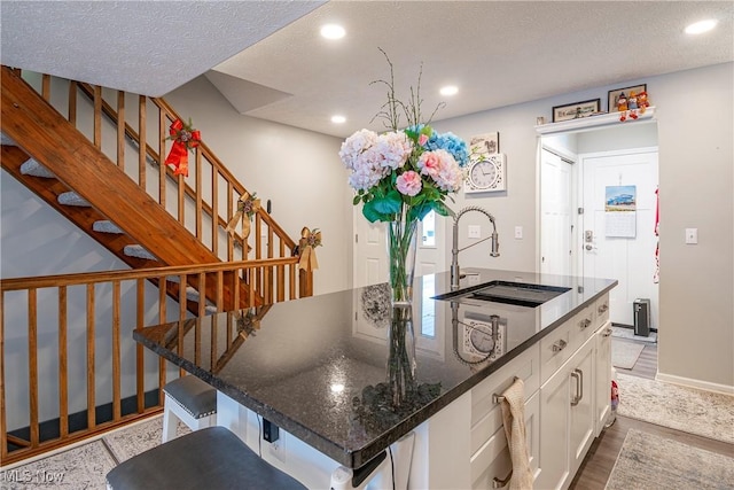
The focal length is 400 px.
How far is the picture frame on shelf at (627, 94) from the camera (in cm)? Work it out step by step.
Opposite edges: (607, 99), (646, 91)
Physical size ≈ 32.4 cm
Size in pixels = √((646 − 607)² + (99 − 91)²) = 40 px
Distance = focal length × physical size / size in pixels = 400 × 32.4 / 40 = 324.0 cm
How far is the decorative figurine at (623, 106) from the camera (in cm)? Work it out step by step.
Opposite edges: (622, 92), (622, 121)
Physical size ≈ 22.9 cm
Size in pixels = 121 − 92 = 29 px
Distance = focal length × physical size / size in pixels = 400 × 22.9 / 29 = 315.9 cm
